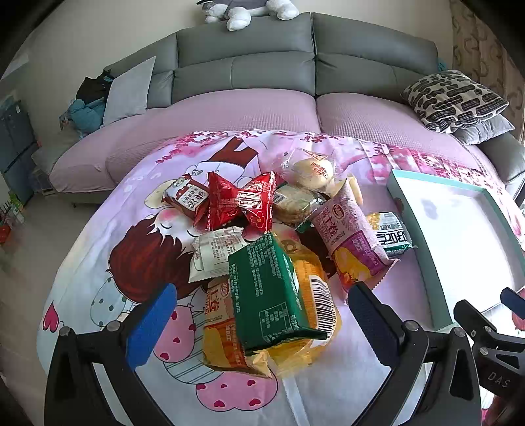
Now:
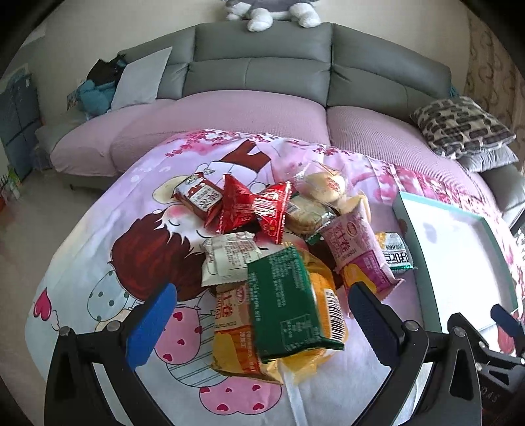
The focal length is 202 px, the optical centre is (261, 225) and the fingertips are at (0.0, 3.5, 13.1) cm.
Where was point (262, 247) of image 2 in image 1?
[251, 240]
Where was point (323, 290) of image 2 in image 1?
[307, 277]
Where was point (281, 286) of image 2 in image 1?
[259, 275]
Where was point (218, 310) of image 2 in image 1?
[206, 305]
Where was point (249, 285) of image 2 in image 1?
[230, 277]
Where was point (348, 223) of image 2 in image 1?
[335, 206]
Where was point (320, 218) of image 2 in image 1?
[308, 204]
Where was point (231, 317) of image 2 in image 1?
[217, 311]
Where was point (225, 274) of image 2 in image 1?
[211, 269]
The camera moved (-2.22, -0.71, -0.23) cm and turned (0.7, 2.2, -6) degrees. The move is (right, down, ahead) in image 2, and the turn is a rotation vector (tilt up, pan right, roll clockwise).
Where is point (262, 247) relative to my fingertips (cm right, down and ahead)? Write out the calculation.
Same point in image 1: (251, 240)
Lens distortion: small
With the camera's turn undone = (251, 240) rotated by (-0.7, -2.2, 6) degrees = (242, 241)
Shift in x = 242 - 262 = -20 px
Pixels from centre = 242 - 261 = -19 px
Depth = (focal length × move right - pixels from centre × move ahead) / shift = (202 × (-2.22) - (-19) × (-0.23)) / (-20) = (-448.44 - 4.37) / (-20) = -452.81 / (-20) = 22.6 cm
Right of the camera = (x - centre x) × depth / focal length = (262 - 261) × 22.6 / 202 = 0.1 cm
Down from the camera = (y - centre y) × depth / focal length = (247 - 225) × 22.6 / 202 = 2.5 cm
Offset = (right, down, depth) - fingertips = (0.1, 2.5, 22.6) - (0.0, 3.5, 13.1) = (0.1, -1.0, 9.5) cm
Would the fingertips close on that exact spot? no
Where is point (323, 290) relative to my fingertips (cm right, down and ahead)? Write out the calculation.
Same point in image 1: (307, 277)
Lens distortion: small
With the camera's turn undone = (307, 277) rotated by (-0.7, -2.2, 6) degrees = (293, 283)
Shift in x = 293 - 323 = -30 px
Pixels from centre = 293 - 261 = 32 px
Depth = (focal length × move right - pixels from centre × move ahead) / shift = (202 × (-2.22) - 32 × (-0.23)) / (-30) = (-448.44 - (-7.36)) / (-30) = -441.08 / (-30) = 14.7 cm
Right of the camera ≈ 4.8 cm
Down from the camera ≈ 5.1 cm
Offset = (right, down, depth) - fingertips = (4.8, 5.1, 14.7) - (0.0, 3.5, 13.1) = (4.8, 1.6, 1.6) cm
Would the fingertips close on that exact spot? no
